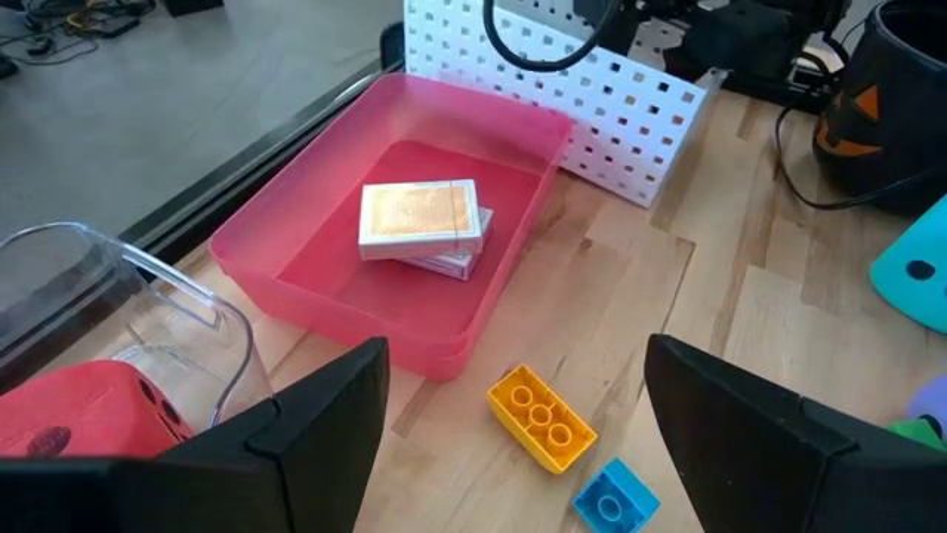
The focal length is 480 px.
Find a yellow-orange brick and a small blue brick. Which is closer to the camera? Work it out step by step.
Yellow-orange brick: at (543, 419), depth ~ 29.5 cm
Small blue brick: at (617, 496), depth ~ 25.4 cm
Compare the depths: 25.4 < 29.5
Answer: small blue brick
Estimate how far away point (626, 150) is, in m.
0.412
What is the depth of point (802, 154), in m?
0.501
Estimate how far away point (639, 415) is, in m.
0.313
